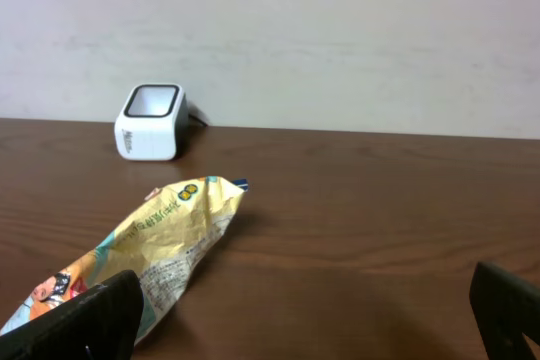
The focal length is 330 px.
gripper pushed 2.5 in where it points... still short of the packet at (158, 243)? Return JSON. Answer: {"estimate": true}
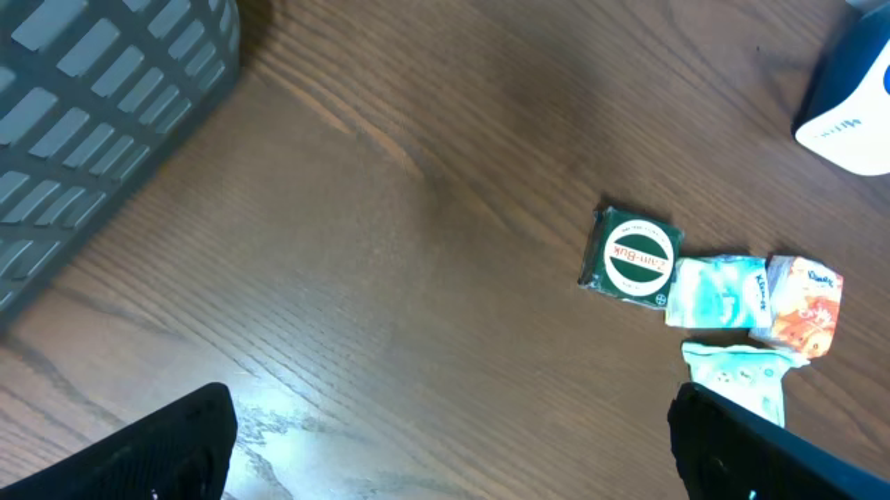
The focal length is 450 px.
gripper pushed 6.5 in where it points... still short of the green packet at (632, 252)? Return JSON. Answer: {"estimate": true}
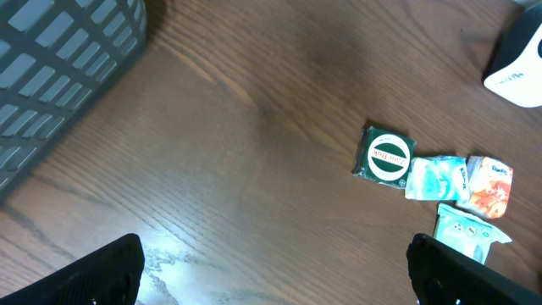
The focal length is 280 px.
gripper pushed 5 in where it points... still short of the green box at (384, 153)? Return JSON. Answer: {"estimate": true}
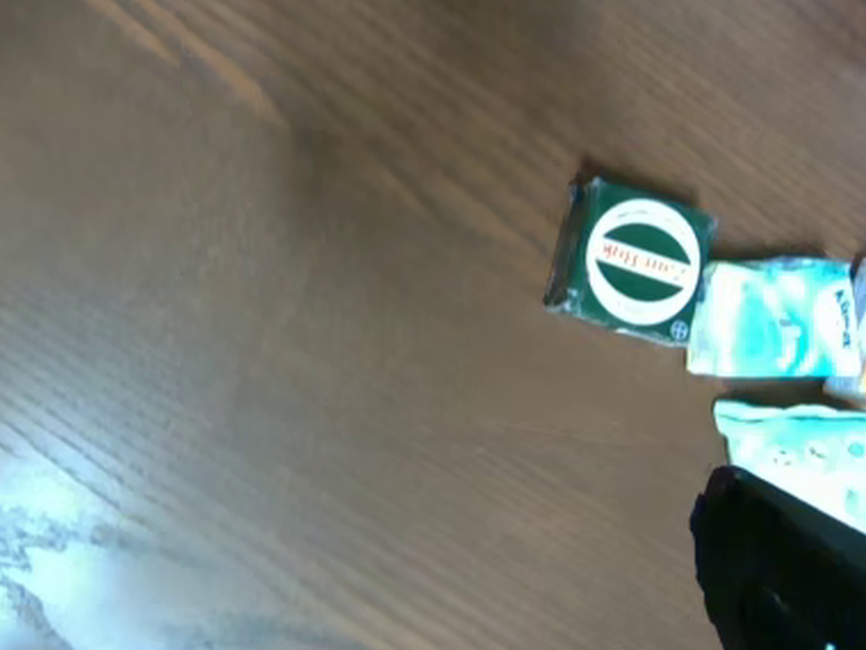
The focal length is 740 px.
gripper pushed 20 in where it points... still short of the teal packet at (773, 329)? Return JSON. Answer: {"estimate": false}
